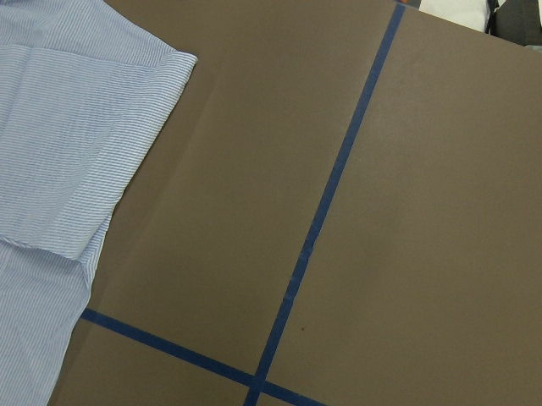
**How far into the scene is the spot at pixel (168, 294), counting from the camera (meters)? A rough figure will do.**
about 0.35 meters

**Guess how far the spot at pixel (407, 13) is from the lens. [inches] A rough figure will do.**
about 16 inches

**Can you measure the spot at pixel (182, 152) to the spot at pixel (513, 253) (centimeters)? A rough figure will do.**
about 33 centimeters

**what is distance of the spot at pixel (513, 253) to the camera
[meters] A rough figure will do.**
about 0.36 meters

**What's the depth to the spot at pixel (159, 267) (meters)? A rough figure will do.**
about 0.36 meters

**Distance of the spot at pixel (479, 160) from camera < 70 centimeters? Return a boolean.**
true

